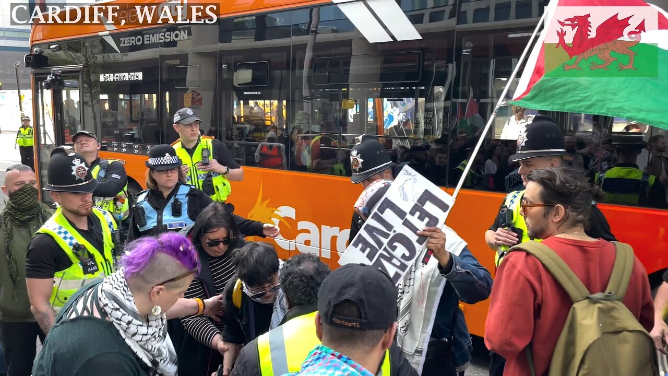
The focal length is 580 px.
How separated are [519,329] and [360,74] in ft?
12.3

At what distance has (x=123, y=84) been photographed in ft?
28.4

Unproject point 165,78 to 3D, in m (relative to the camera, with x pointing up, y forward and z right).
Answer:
(1.49, 7.88, -2.29)

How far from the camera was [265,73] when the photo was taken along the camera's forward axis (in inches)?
255

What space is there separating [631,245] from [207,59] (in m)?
5.23

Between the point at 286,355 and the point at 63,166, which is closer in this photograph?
the point at 286,355

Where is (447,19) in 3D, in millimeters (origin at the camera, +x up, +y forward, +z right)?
(1426, 4914, 959)

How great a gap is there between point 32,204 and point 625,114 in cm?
355

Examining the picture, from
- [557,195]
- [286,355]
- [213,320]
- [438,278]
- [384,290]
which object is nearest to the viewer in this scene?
[384,290]

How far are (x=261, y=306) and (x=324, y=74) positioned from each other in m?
3.45

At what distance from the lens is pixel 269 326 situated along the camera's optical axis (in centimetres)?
294

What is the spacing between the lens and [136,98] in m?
8.40

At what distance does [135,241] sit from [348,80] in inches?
145

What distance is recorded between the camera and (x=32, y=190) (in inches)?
148

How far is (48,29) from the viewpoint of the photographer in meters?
10.1

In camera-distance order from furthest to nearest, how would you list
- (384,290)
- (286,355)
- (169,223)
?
(169,223)
(286,355)
(384,290)

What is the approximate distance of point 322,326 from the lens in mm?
1656

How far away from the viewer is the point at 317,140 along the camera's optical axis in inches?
236

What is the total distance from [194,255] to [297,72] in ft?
13.5

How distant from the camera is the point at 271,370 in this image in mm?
1987

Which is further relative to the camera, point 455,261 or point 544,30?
point 544,30

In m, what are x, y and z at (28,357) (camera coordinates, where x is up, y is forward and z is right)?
(-1.12, 3.84, -2.01)

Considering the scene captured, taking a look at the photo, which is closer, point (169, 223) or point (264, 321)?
point (264, 321)
